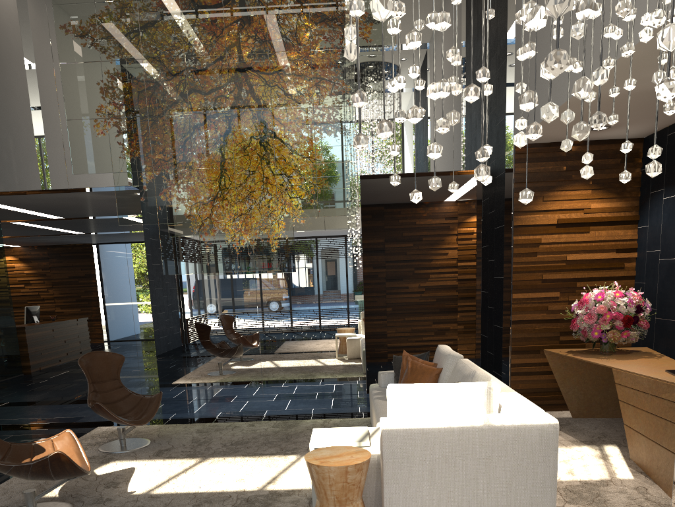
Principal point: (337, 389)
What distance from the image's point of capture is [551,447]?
3.31 meters

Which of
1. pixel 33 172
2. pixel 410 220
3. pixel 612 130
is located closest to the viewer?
pixel 612 130

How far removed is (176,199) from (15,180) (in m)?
2.53

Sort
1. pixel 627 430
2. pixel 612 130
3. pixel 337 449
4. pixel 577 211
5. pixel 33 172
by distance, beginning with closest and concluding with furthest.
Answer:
pixel 337 449
pixel 627 430
pixel 612 130
pixel 577 211
pixel 33 172

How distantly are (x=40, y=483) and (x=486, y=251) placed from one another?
18.1ft

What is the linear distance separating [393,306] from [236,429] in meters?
5.15

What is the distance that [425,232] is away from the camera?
10.1m

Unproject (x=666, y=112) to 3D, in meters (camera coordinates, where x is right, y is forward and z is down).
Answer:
(0.99, 1.71, -0.83)

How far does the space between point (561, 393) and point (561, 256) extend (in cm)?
143

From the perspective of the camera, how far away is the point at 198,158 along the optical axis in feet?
20.6

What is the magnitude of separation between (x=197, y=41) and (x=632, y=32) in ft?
18.3

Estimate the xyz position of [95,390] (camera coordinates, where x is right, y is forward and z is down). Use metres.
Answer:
(-2.36, 5.56, 0.00)

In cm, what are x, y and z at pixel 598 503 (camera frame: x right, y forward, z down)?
(173, 377, 75)

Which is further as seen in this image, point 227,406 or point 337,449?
point 227,406

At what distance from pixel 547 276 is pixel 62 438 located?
485cm

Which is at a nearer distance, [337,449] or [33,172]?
[337,449]

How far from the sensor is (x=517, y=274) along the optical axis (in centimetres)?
600

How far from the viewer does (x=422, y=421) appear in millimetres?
3375

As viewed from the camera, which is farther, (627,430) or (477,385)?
(627,430)

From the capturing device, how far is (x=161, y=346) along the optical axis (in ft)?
25.0

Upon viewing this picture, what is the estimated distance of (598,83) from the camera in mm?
1217

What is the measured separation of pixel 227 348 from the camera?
7.59 meters

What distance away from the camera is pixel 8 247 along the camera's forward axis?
52.6ft
